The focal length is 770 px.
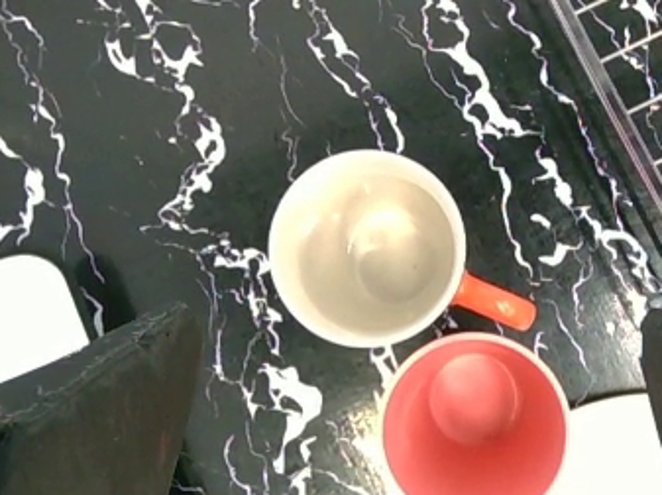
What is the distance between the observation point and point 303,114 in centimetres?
43.5

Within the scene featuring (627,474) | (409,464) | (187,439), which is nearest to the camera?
(409,464)

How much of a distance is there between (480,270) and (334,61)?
14.3 centimetres

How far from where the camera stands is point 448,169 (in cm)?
41.7

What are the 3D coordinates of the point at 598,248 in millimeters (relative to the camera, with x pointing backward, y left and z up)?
(-398, -144, -1)

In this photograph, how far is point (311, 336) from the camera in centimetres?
42.6

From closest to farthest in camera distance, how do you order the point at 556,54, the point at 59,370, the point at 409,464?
the point at 59,370 < the point at 409,464 < the point at 556,54

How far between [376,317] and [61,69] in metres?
0.24

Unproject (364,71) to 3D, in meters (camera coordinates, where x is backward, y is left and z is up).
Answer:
(-0.430, -0.019, 0.099)

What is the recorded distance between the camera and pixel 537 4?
1.354ft

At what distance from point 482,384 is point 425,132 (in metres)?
0.14

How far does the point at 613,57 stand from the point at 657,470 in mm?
221

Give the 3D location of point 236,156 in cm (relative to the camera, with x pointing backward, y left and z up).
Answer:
(-44.1, 5.2, 5.2)

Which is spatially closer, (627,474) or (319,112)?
(627,474)

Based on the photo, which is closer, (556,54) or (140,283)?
(556,54)

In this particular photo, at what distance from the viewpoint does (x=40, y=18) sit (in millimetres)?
471

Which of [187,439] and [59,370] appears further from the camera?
[187,439]

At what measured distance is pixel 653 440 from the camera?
1.238ft

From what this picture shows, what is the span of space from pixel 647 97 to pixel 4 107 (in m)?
0.37

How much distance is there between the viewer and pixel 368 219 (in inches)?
16.25

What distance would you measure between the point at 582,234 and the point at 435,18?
0.15m

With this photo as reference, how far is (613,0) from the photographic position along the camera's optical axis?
1.327 feet

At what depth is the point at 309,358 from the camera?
0.42 metres
